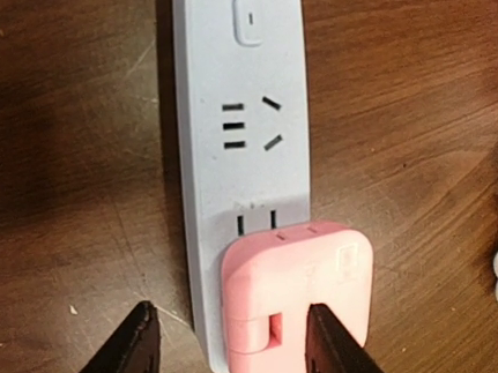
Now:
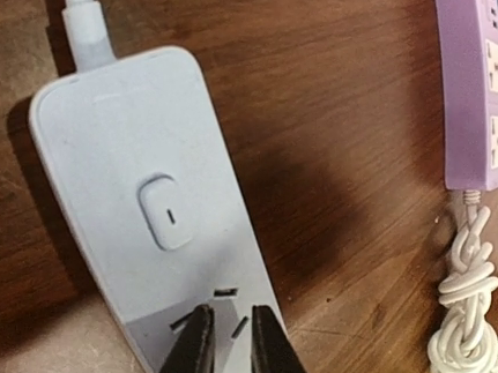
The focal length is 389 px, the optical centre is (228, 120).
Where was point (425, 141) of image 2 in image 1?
[491, 56]
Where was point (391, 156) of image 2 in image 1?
[459, 57]
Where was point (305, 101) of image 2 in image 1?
out of view
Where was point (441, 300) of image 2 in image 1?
out of view
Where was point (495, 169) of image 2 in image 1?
out of view
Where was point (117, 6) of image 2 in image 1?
out of view
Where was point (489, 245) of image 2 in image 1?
out of view
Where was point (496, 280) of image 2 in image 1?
out of view
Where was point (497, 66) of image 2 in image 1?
out of view
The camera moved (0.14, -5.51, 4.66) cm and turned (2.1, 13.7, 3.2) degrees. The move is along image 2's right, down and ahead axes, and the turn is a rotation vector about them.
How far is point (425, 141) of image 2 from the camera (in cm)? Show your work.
Match in image 1: (491, 56)
Lens distortion: too large to triangulate
Depth ~ 21.1 cm
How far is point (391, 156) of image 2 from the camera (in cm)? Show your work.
Match in image 1: (459, 57)
Lens distortion: too large to triangulate
Depth ~ 18.9 cm
